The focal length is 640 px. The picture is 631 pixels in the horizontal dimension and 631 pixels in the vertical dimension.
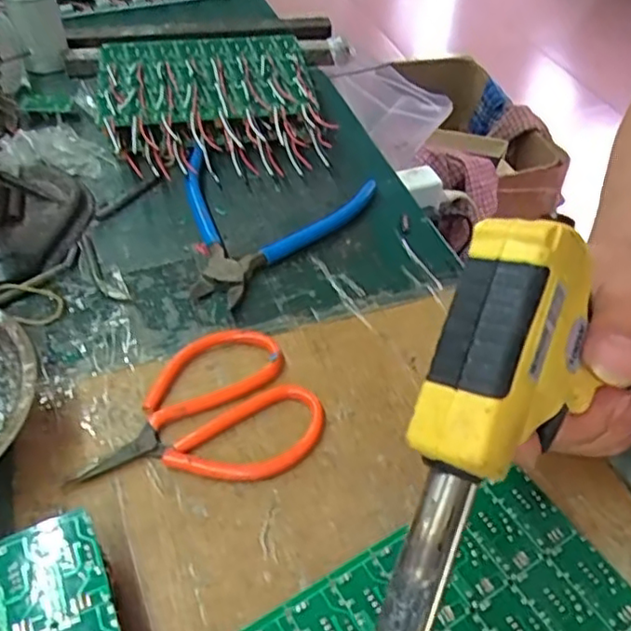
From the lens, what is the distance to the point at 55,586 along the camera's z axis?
0.747 ft

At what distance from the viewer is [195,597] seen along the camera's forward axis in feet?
0.83

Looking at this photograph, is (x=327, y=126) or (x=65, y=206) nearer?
(x=65, y=206)

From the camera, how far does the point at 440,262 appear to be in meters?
0.39

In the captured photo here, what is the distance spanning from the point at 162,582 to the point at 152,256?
7.81 inches

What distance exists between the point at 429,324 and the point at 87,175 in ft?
0.85

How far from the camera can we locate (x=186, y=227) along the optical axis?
0.41 meters

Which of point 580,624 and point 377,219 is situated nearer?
point 580,624

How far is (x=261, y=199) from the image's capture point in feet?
1.41

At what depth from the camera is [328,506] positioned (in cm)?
28.1

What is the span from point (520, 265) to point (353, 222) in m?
0.22

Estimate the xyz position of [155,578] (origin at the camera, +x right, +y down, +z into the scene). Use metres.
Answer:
(-0.064, 0.106, 0.257)

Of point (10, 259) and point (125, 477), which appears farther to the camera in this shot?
point (10, 259)

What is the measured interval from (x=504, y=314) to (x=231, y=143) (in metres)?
0.31

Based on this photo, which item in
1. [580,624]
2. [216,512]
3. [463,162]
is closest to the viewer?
[580,624]

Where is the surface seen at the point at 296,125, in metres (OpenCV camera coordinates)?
(-0.014, -0.136, 0.456)

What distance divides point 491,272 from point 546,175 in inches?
32.43

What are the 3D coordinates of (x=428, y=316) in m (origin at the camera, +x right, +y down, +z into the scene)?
(0.063, 0.001, 0.359)

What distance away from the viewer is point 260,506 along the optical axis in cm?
27.9

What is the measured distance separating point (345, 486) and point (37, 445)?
143 mm

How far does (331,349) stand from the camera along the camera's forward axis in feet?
1.12

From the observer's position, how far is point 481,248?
204 millimetres

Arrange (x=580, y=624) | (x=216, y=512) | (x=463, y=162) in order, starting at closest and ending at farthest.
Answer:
(x=580, y=624)
(x=216, y=512)
(x=463, y=162)
